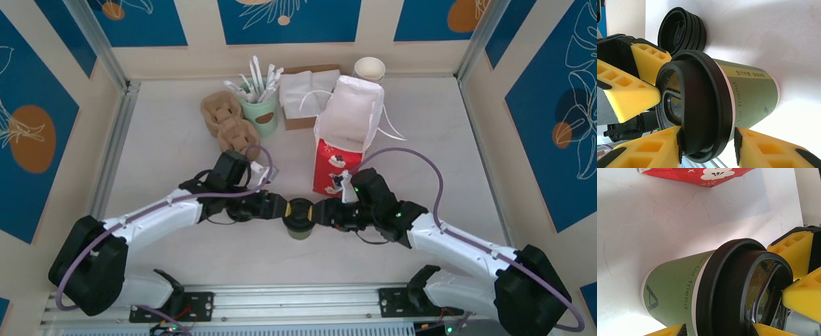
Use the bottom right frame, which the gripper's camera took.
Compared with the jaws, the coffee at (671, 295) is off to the left.
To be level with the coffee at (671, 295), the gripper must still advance 2.7 centimeters.
